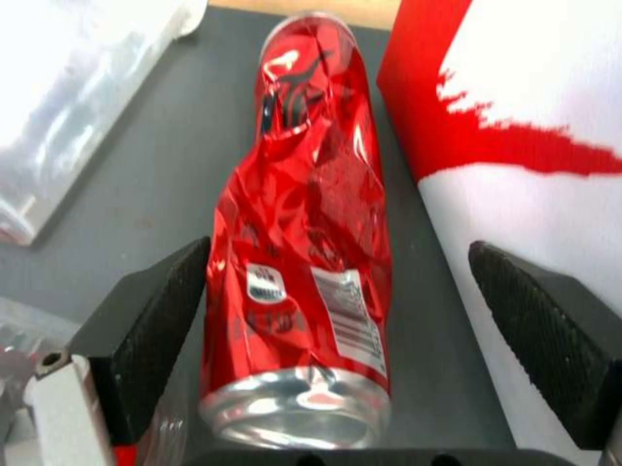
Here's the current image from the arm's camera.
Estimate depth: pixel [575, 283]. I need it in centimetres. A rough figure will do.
8 cm
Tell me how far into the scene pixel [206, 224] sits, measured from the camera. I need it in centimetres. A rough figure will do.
15 cm
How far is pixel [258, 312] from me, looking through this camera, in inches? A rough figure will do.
3 in
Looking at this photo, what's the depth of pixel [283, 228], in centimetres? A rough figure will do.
10 cm
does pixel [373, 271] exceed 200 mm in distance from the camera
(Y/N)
N
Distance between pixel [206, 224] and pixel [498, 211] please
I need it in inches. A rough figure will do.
5 in
